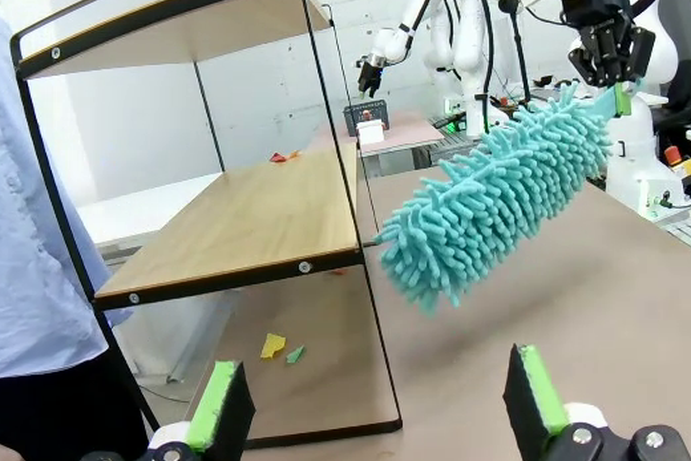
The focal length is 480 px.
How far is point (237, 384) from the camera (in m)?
0.13
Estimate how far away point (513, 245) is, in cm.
41.7
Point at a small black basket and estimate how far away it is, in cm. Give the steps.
Pixel: (375, 108)
Opposite edges: (346, 123), (387, 113)
Span in the image = √((387 − 346)² + (123 − 113)²) = 42 px
True span ≈ 19.8 cm
Distance from the camera = focal length × true span / span in the image = 480 × 19.8 / 42 = 226.3 cm
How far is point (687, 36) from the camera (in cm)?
279.9
